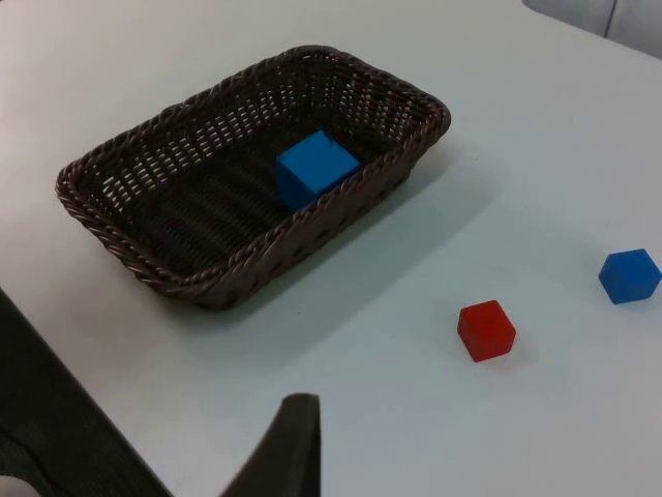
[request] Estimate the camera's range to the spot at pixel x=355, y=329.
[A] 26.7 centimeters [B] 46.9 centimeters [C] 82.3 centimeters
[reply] [B]
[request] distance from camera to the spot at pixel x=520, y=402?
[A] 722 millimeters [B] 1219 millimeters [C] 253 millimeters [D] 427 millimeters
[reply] [D]
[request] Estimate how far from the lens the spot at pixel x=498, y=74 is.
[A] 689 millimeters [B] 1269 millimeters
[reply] [A]
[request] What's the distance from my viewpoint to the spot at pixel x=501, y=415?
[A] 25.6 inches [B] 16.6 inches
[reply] [B]
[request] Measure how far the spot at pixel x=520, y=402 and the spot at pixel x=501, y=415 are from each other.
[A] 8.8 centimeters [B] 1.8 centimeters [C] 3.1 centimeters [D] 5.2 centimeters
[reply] [B]
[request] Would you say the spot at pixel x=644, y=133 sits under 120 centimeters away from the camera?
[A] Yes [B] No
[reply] [A]
